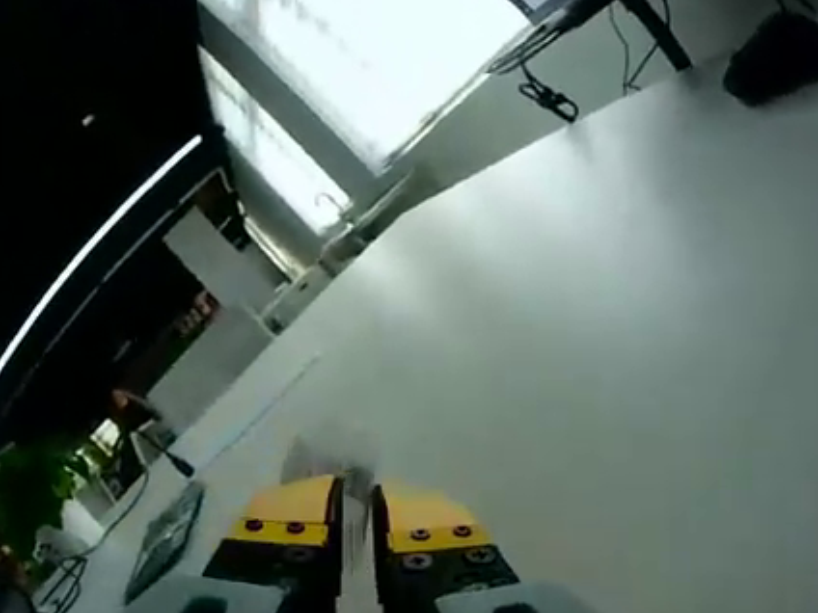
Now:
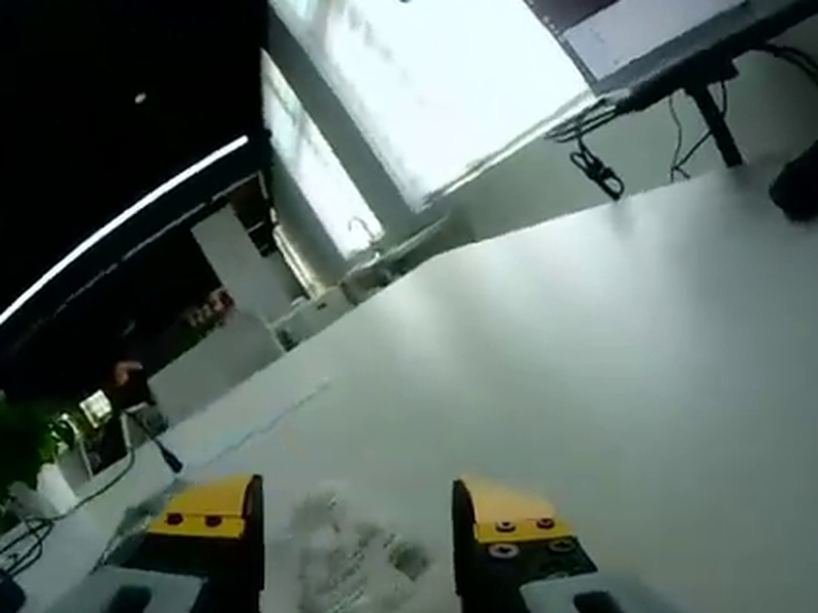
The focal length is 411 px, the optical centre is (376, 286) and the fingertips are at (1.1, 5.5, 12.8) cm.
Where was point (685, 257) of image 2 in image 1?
[651, 170]
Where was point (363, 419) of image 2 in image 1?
[358, 382]
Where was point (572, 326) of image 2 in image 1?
[547, 250]
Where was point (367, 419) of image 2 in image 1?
[362, 381]
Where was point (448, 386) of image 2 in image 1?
[431, 339]
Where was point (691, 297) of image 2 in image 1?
[663, 212]
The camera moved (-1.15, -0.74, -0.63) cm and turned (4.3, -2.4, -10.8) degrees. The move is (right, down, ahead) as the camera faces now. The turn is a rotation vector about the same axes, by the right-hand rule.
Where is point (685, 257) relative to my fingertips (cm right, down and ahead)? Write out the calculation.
Same point in image 1: (651, 170)
Lens distortion: too large to triangulate
Depth by eye: about 22.9 cm
Right of the camera: about 21.9 cm
Down from the camera: about -2.1 cm
Offset = (right, down, depth) - fingertips = (21.9, -2.1, 22.9) - (1.1, 5.5, 12.8) = (20.8, -7.6, 10.1) cm
Between the fingers? no
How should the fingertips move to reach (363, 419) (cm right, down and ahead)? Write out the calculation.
Same point in image 1: (358, 382)
Lens distortion: small
Corrected for the turn = (358, 382) rotated by (-4.3, 2.4, 10.8) degrees = (354, 411)
Disparity in x = 354 - 363 = -9 px, too small to triangulate
Depth by eye: about 33.5 cm
Right of the camera: about -1.1 cm
Down from the camera: about 11.2 cm
Offset = (right, down, depth) - fingertips = (-1.1, 11.2, 33.5) - (1.1, 5.5, 12.8) = (-2.2, 5.7, 20.7) cm
Between the fingers? no
